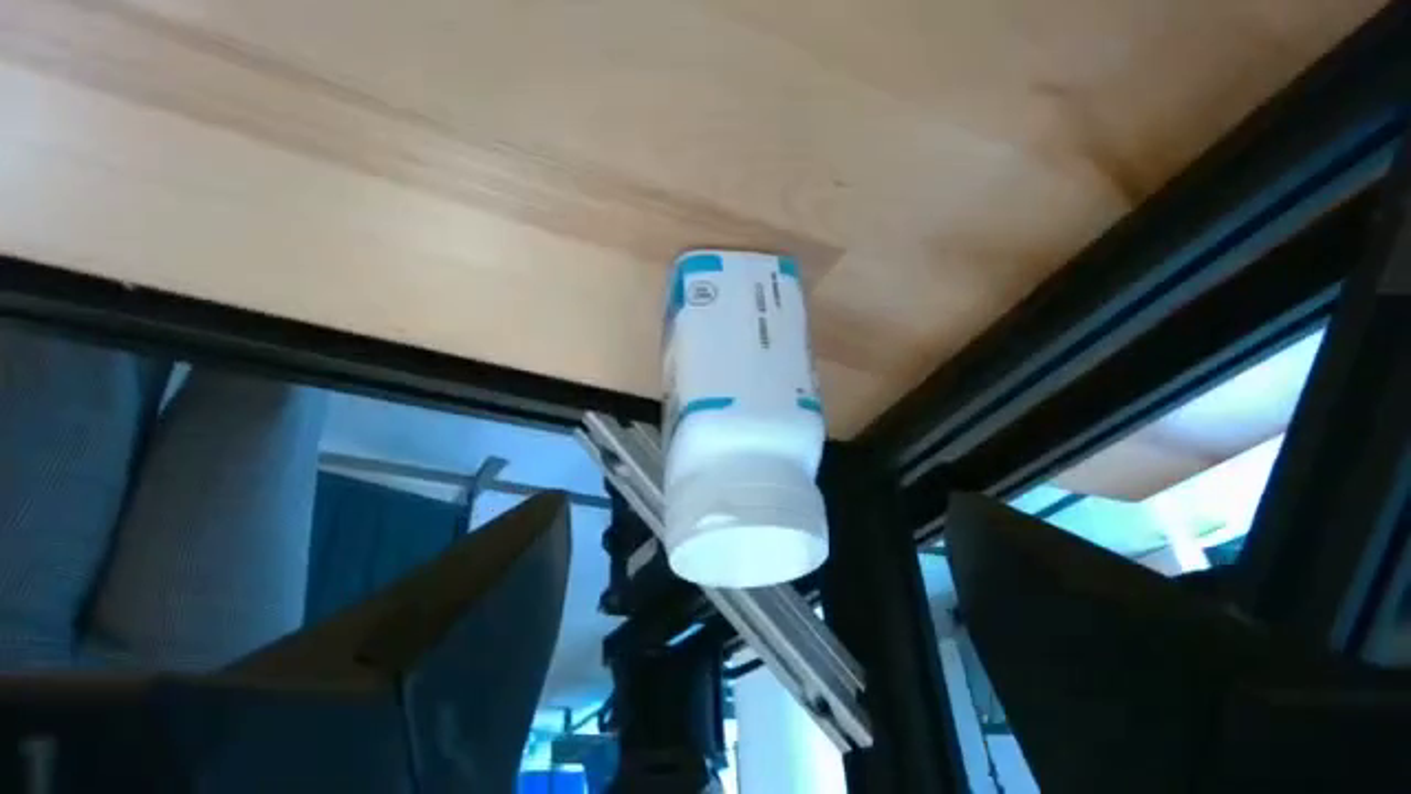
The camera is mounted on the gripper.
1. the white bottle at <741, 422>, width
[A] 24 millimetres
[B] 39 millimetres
[B] 39 millimetres
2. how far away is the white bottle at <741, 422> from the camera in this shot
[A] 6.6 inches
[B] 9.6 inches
[A] 6.6 inches
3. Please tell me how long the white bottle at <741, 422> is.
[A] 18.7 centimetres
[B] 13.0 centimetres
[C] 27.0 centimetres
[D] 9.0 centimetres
[D] 9.0 centimetres
